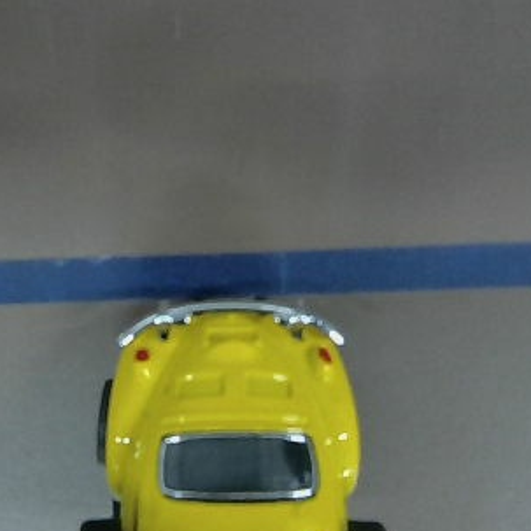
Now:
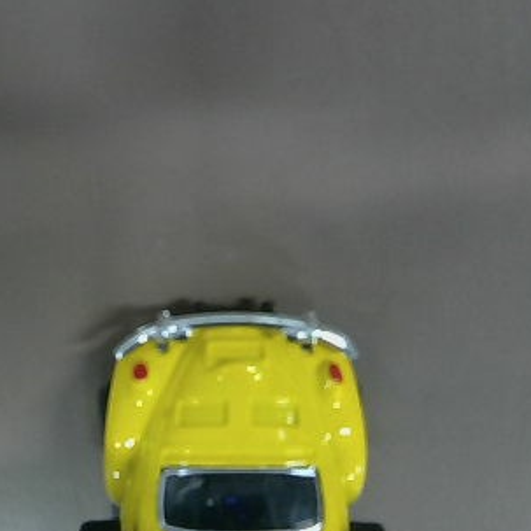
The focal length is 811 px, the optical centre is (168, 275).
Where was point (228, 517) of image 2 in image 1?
moved
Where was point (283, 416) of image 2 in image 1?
moved
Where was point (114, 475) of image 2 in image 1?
moved
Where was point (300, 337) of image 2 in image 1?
moved
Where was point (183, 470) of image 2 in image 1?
moved
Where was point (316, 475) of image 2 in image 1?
moved
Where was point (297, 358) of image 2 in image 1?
moved
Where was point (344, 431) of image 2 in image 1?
moved
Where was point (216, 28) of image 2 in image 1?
out of view
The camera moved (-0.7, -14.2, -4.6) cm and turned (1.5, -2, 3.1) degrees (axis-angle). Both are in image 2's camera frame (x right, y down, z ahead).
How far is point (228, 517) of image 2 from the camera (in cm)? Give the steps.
Same point in image 1: it moved, so can't triangulate
Depth by eye ≈ 13.2 cm
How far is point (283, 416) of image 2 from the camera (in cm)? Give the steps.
Same point in image 1: it moved, so can't triangulate
Depth by eye ≈ 13.8 cm
